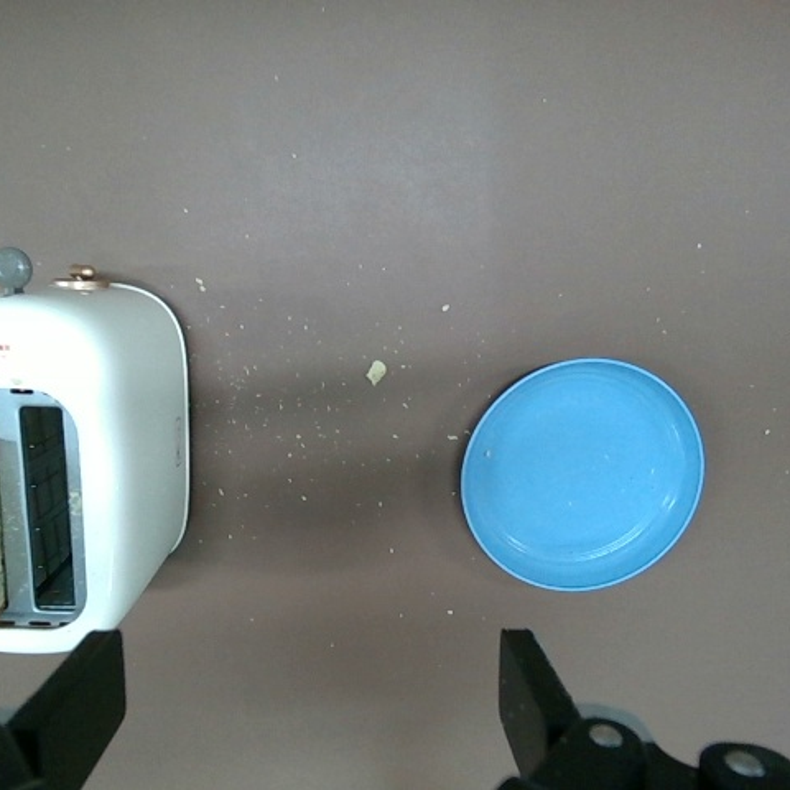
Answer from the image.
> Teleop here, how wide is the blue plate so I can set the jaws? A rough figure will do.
20 cm.
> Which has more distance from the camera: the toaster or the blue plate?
The blue plate.
